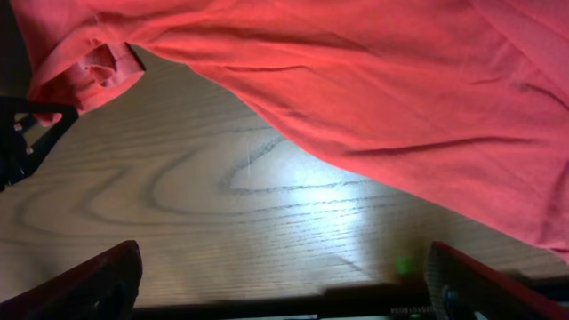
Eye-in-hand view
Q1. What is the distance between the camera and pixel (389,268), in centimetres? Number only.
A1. 30.2

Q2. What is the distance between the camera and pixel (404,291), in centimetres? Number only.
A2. 30.9

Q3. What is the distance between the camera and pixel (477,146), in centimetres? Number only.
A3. 23.9

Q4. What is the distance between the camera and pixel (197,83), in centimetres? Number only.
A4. 26.3

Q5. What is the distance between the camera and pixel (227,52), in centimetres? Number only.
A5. 24.3

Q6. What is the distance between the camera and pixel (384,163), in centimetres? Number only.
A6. 25.8

